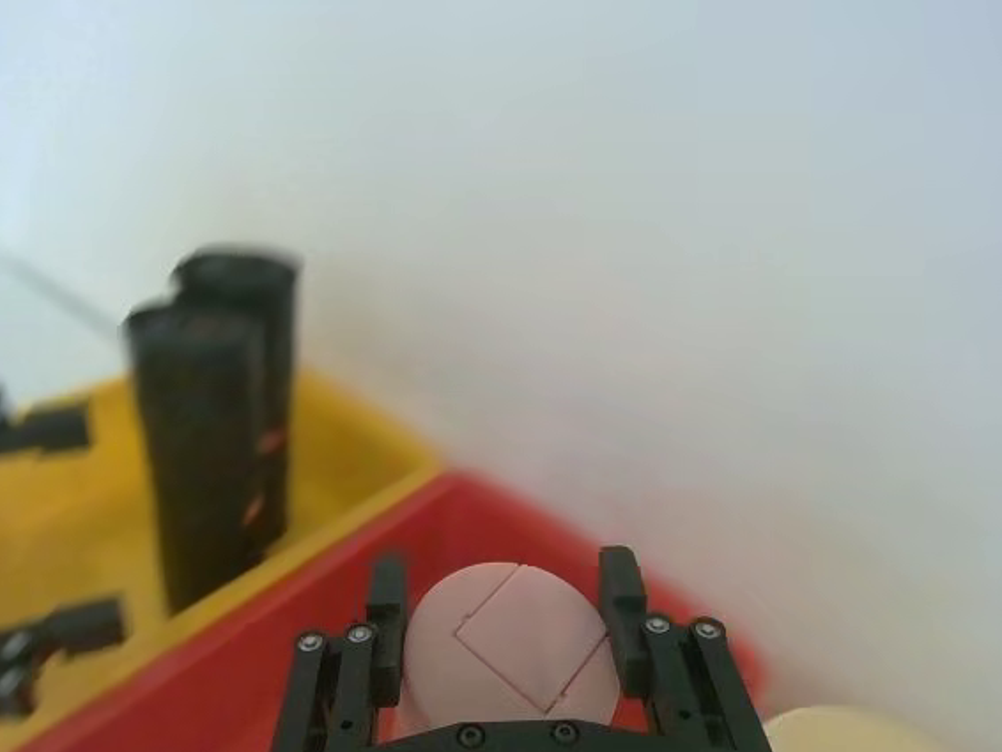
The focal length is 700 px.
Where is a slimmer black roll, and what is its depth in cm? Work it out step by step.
Location: (197, 358)
Edge pixels: (149, 461), (257, 444)
Apparent span = √((257 − 149)² + (461 − 444)²) = 109 px
True span ≈ 4.3 cm
Distance from the camera = focal length × true span ÷ apparent span = 700 × 4.3 ÷ 109 = 27.6 cm
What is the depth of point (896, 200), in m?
0.232
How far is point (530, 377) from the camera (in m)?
0.348
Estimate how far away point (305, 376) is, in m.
0.424
